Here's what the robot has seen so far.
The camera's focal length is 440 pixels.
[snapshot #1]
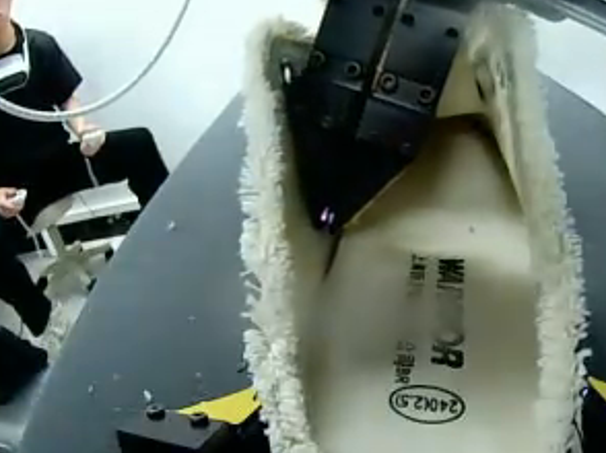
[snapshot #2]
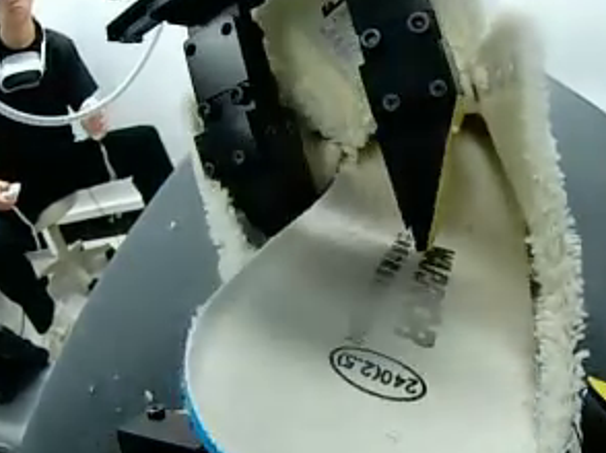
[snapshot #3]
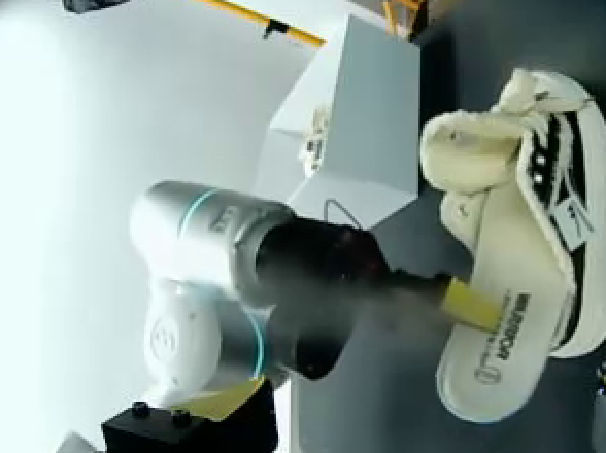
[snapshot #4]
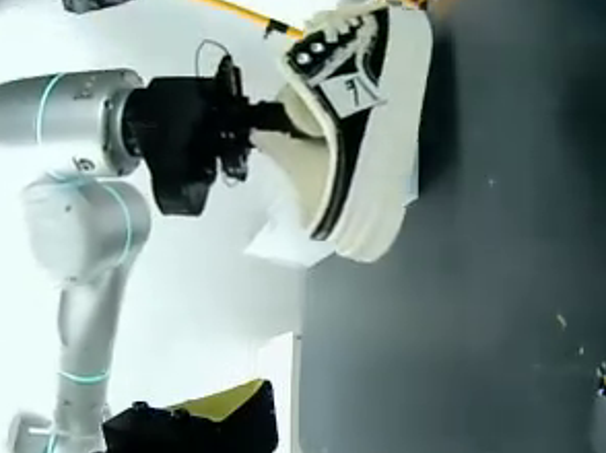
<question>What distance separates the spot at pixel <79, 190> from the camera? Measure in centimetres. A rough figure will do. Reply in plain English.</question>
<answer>Maybe 39 cm.</answer>
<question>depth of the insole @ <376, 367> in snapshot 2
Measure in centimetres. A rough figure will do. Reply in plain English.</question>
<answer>Approximately 8 cm.</answer>
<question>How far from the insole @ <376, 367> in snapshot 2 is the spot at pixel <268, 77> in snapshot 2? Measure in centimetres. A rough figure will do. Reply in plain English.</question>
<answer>Around 9 cm.</answer>
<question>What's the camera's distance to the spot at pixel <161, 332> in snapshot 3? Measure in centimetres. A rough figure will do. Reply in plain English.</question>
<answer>About 40 cm from the camera.</answer>
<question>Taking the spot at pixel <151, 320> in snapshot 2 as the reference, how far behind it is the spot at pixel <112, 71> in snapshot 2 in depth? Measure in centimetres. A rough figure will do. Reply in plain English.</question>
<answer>I'd say 144 cm.</answer>
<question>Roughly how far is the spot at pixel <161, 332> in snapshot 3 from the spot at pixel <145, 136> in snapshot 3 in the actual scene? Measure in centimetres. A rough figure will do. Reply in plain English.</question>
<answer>155 cm</answer>
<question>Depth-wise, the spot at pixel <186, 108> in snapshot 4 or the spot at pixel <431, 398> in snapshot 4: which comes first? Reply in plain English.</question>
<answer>The spot at pixel <186, 108> in snapshot 4.</answer>
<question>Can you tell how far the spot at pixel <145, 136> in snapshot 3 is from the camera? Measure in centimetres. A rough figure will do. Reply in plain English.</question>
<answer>Its depth is about 176 cm.</answer>
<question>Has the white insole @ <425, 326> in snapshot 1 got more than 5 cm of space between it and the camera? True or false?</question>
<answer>true</answer>
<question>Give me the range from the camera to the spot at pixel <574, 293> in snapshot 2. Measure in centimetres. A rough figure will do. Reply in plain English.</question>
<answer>Estimated at 8 cm.</answer>
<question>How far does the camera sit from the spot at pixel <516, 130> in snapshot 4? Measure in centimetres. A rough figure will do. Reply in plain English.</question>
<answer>It's 41 cm away.</answer>
